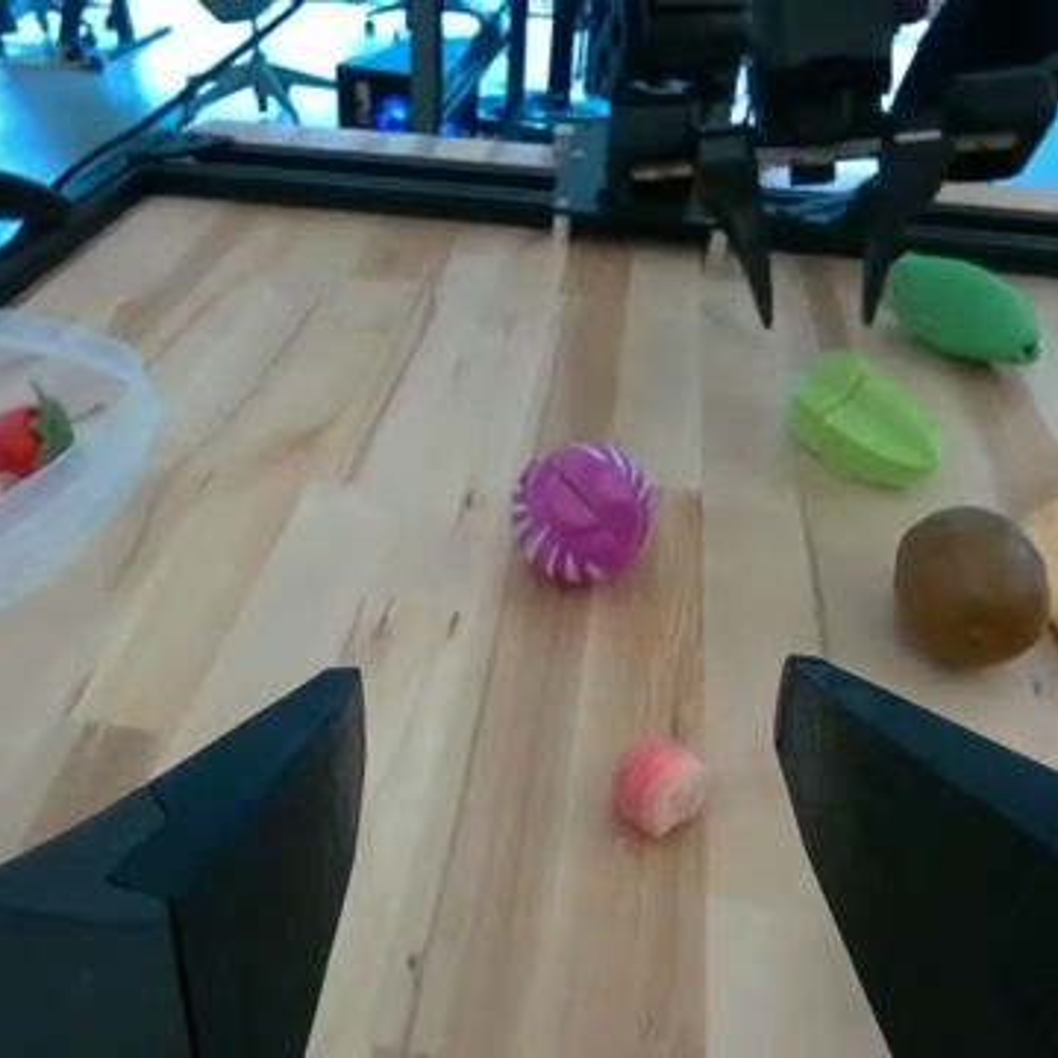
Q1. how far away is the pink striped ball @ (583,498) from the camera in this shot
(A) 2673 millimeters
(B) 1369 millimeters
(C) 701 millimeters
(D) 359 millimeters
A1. D

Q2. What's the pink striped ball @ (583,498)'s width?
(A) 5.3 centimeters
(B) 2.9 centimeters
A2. A

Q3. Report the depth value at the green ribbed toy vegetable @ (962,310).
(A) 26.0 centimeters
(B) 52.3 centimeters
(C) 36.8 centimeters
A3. B

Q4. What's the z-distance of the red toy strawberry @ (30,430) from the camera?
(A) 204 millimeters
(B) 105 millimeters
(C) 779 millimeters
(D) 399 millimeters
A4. D

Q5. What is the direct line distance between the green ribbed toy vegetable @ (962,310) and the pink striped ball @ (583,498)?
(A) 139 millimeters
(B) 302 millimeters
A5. B

